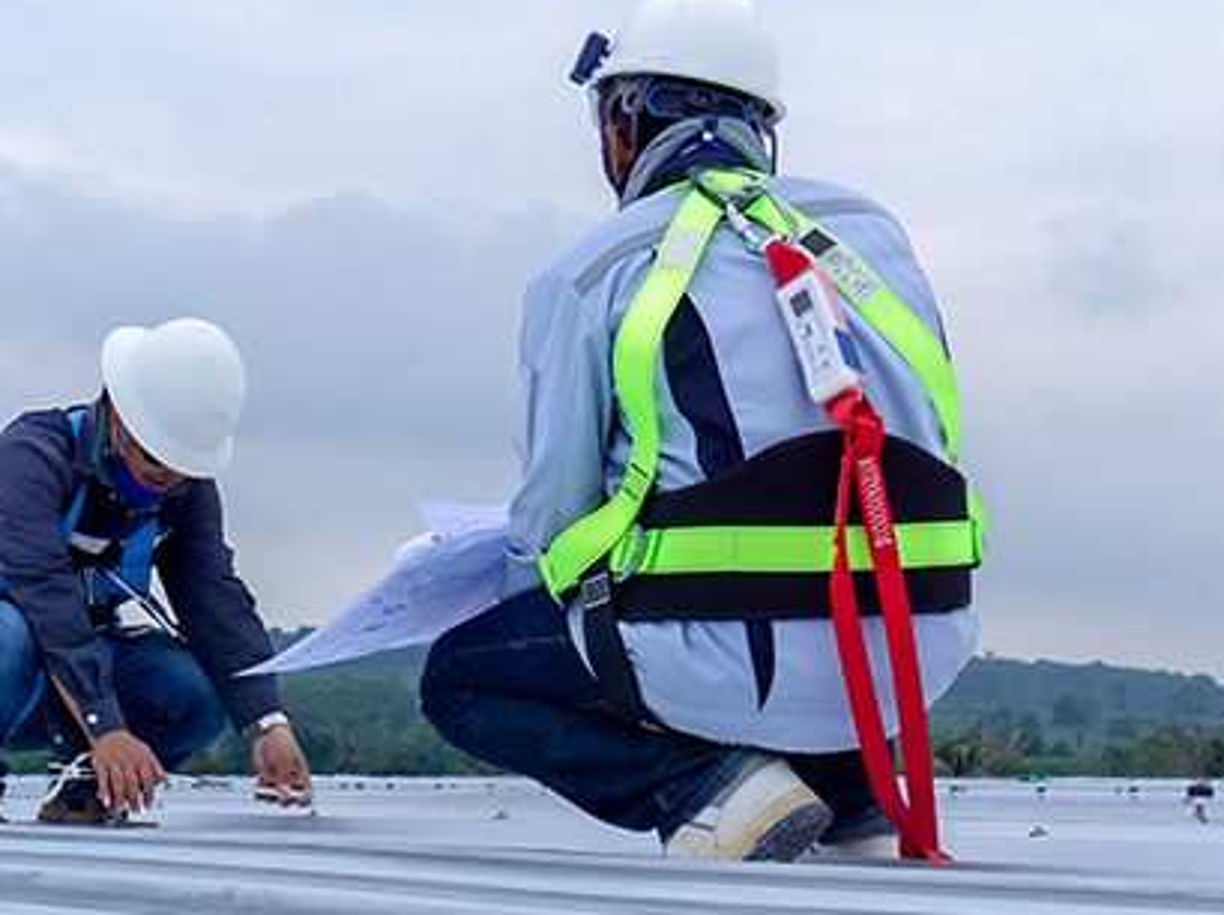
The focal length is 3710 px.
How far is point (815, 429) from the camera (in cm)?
451.7
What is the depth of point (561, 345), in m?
4.643
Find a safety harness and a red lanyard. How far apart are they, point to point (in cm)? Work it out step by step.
Safety harness: pixel (785, 494), depth ~ 450.4 cm
Red lanyard: pixel (893, 602), depth ~ 442.4 cm
Gap across the image ~ 17.8 cm
Depth gap = 450.4 - 442.4 = 8.0 cm
Total distance = sqrt(gap across the image**2 + depth gap**2) = sqrt(17.8**2 + 8.0**2) = 19.5 cm
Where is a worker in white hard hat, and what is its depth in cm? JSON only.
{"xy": [719, 479], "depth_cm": 450.4}
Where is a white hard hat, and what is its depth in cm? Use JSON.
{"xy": [689, 43], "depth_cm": 489.0}
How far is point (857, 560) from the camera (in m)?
4.500
